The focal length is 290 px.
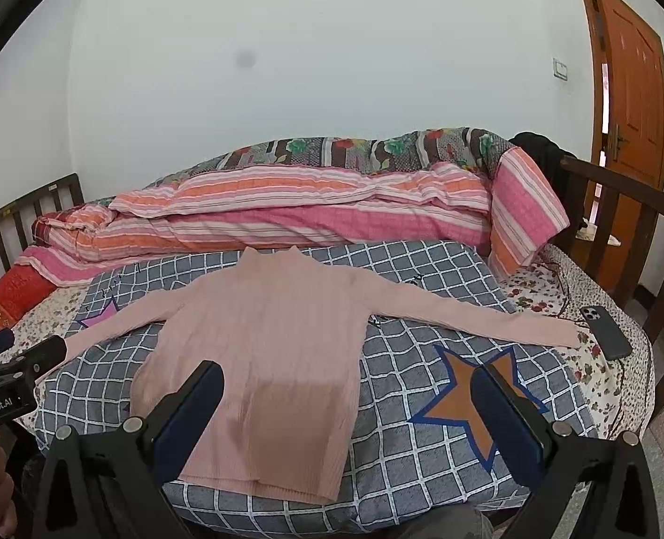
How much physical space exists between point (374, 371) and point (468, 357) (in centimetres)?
14.0

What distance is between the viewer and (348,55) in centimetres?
73.1

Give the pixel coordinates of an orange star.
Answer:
(466,399)

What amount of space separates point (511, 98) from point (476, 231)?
634 mm

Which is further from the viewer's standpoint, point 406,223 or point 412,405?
point 406,223

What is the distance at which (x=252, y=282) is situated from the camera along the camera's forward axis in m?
0.589

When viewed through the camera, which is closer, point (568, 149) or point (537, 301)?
point (537, 301)

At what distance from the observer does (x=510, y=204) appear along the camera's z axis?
0.537 metres

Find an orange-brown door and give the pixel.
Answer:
(633, 103)

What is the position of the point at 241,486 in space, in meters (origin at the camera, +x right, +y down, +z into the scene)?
(-0.110, 0.248, 0.255)

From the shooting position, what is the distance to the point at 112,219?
729 mm

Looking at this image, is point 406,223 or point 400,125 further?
point 400,125

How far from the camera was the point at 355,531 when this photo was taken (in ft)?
0.741

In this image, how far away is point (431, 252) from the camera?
2.044ft

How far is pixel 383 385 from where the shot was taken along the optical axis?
34.0cm

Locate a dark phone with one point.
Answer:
[607, 331]

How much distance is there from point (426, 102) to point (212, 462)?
102.9 cm

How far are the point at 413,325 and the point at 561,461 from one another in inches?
15.95

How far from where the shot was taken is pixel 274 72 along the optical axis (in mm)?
758

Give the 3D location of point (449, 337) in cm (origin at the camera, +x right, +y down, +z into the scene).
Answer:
(18.0, 10.4, 41.4)
